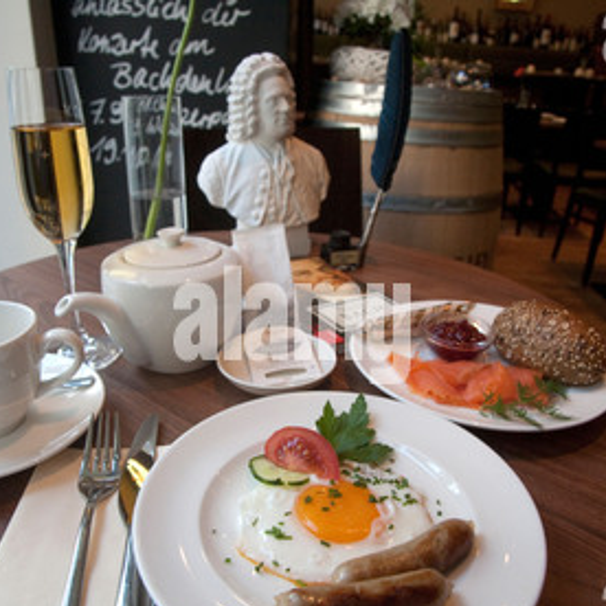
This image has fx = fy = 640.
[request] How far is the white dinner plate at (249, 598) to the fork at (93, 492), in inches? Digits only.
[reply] 5.1
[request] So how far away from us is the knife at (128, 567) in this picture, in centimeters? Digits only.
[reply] 35.7
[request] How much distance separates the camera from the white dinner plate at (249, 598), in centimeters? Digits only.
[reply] 33.9
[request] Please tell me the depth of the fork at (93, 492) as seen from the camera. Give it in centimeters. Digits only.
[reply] 40.6
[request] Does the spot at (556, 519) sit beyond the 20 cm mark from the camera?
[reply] yes
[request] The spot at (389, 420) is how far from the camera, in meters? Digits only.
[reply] 0.471
